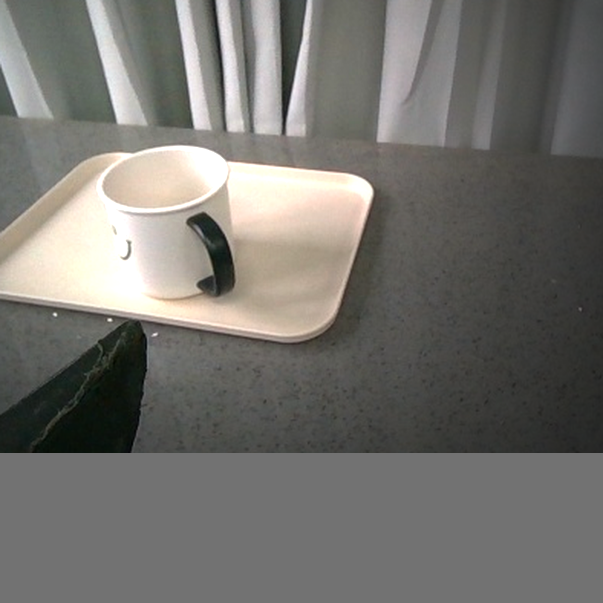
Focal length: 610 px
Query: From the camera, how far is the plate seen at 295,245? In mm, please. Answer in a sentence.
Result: Relative to the camera, the plate seen at 295,245 sits at a depth of 529 millimetres.
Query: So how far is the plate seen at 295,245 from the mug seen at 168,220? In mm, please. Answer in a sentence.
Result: From the plate seen at 295,245 to the mug seen at 168,220 it is 133 millimetres.
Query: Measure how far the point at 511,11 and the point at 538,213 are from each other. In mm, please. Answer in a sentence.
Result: The estimated distance from the point at 538,213 to the point at 511,11 is 196 millimetres.
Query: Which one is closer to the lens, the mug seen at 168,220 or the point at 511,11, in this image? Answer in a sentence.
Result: Of the mug seen at 168,220 and the point at 511,11, the one in front from the camera's view is the mug seen at 168,220.
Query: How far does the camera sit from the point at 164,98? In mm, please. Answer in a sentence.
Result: The distance from the camera to the point at 164,98 is 750 millimetres.
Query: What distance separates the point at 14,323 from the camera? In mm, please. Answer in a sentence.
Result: The distance from the camera to the point at 14,323 is 469 millimetres.
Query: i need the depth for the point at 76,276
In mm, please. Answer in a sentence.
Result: From the lens, the point at 76,276 is about 511 millimetres away.
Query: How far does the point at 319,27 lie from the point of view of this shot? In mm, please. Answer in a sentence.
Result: By my estimate, the point at 319,27 is 614 millimetres from the camera.
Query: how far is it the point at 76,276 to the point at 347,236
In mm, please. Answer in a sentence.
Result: The estimated distance from the point at 347,236 to the point at 76,276 is 228 millimetres.
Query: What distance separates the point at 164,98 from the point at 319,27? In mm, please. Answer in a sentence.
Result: The distance of the point at 164,98 from the point at 319,27 is about 233 millimetres.
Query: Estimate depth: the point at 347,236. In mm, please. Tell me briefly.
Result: The depth at the point at 347,236 is 538 millimetres.
